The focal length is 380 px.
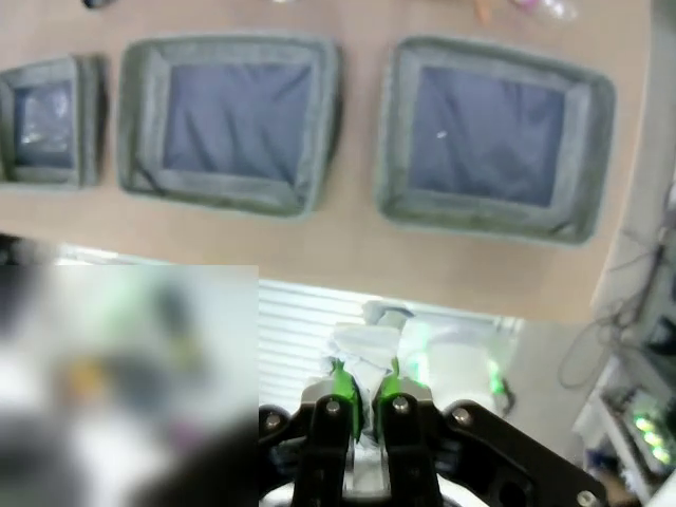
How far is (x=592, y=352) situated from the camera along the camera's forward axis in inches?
60.15

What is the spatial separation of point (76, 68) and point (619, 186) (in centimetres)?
80.1

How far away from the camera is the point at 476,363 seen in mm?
663

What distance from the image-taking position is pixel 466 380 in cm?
61.3

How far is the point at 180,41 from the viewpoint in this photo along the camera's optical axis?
42.6 cm

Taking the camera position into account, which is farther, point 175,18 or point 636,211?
point 636,211

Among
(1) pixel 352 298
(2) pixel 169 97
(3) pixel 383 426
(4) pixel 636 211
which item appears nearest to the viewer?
(3) pixel 383 426

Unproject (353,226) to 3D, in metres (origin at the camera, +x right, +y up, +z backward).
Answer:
(0.022, 0.048, -0.533)

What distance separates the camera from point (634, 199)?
127.3cm

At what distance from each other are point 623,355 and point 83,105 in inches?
85.29

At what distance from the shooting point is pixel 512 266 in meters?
0.527

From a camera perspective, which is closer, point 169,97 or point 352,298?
point 169,97

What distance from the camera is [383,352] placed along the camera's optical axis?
0.146 metres

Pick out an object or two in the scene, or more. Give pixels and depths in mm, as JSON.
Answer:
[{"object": "crumpled white paper ball", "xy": [364, 350], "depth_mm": 147}]

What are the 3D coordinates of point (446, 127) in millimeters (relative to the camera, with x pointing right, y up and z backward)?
(139, 171, -465)

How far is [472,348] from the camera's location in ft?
2.288

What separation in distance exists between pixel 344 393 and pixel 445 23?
0.476m

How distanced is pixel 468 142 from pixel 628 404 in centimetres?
208.3
